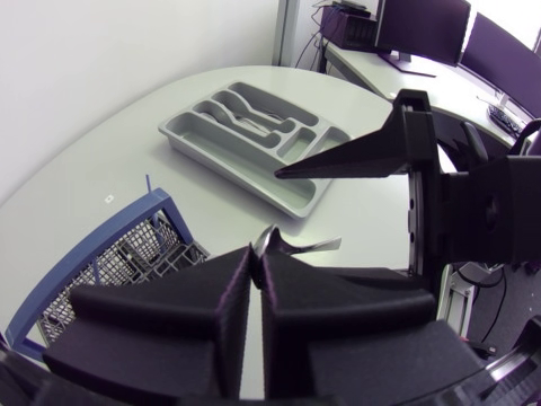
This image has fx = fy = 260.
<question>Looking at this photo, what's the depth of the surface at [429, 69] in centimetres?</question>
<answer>Approximately 116.9 cm.</answer>
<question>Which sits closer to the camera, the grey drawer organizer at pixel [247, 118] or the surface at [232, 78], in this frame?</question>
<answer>The grey drawer organizer at pixel [247, 118].</answer>
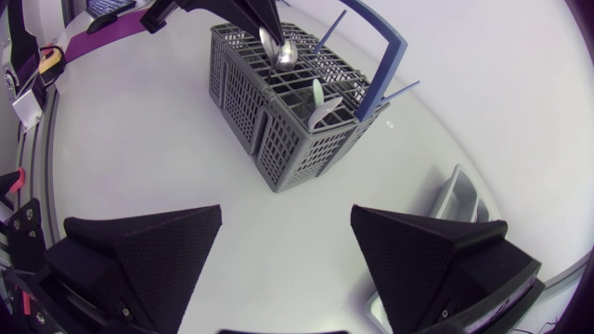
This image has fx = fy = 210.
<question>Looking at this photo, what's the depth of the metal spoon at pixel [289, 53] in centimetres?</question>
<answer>Approximately 19.6 cm.</answer>
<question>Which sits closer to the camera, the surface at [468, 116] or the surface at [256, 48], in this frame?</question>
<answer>The surface at [256, 48].</answer>
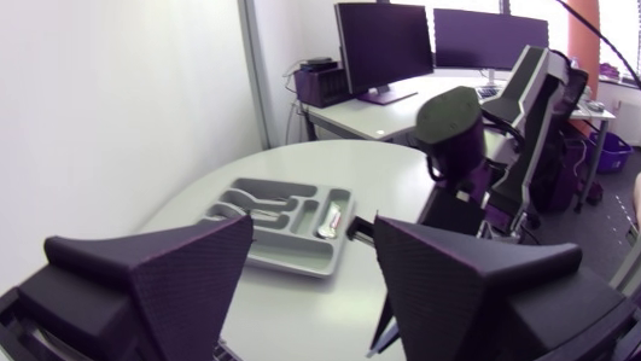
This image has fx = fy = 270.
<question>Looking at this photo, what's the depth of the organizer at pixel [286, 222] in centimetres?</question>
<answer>Approximately 64.0 cm.</answer>
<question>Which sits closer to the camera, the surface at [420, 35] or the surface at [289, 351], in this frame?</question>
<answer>The surface at [289, 351].</answer>
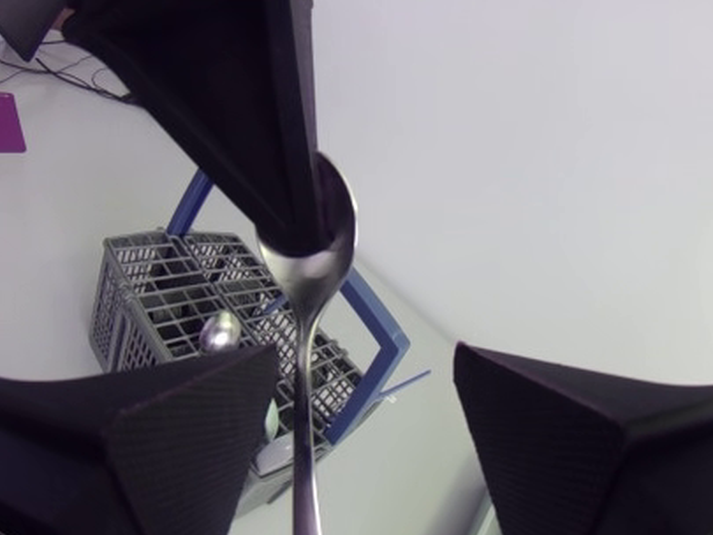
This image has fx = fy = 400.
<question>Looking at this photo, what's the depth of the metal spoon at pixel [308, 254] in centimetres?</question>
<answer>Approximately 10.3 cm.</answer>
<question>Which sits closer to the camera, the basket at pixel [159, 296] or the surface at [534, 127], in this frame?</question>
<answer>The basket at pixel [159, 296].</answer>
